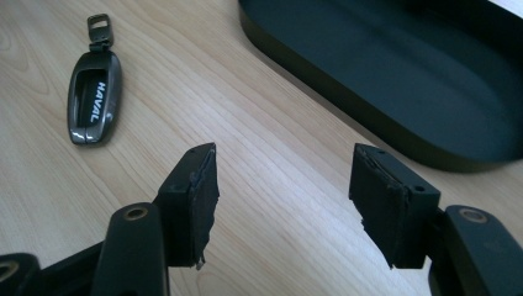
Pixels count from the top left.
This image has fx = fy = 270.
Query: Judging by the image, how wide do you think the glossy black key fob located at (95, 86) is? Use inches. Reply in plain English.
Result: I'd put it at 1.6 inches.
